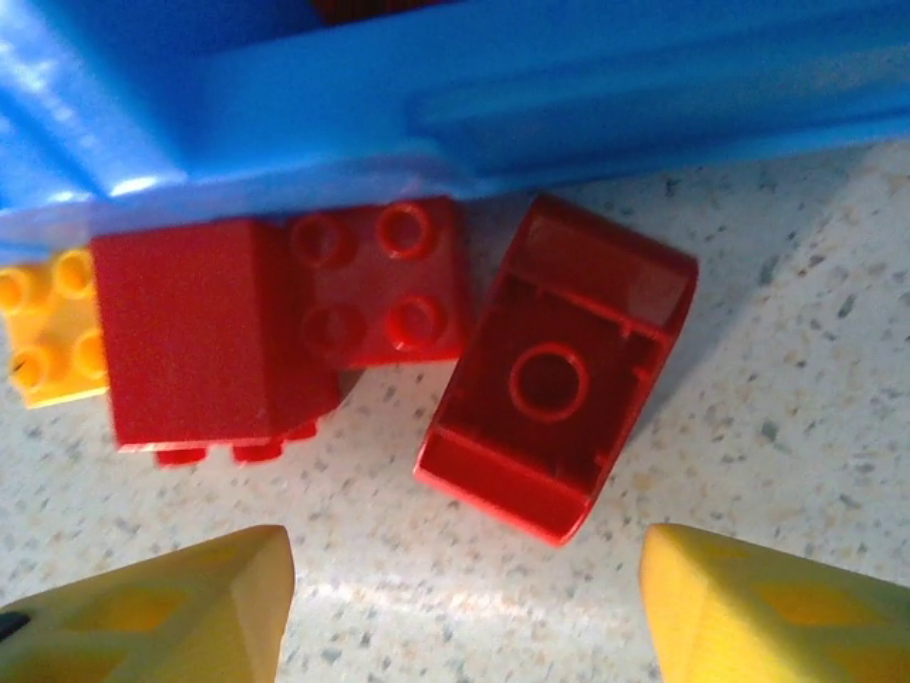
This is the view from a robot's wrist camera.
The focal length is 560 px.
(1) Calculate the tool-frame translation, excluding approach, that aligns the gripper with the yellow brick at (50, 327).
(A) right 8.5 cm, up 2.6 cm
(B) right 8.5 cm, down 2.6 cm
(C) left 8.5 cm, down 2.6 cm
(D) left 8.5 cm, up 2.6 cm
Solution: D
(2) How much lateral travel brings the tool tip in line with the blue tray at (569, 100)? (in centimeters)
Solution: right 1.1 cm
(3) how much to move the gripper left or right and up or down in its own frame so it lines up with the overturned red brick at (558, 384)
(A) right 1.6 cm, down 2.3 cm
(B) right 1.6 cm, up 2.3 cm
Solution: B
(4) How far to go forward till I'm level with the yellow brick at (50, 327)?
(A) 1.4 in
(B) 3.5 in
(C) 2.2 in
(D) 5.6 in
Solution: A
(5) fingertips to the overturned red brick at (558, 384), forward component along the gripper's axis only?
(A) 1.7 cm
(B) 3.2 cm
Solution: A
